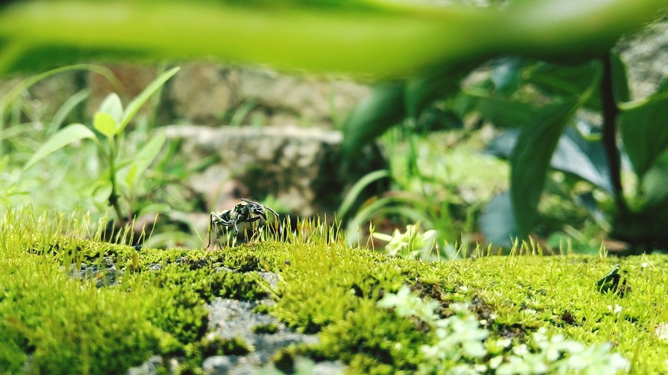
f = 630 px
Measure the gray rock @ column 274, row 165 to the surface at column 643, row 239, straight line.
~0.210 metres.

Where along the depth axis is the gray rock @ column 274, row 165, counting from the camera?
~0.390 metres.

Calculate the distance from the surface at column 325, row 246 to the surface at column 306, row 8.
~0.081 metres.

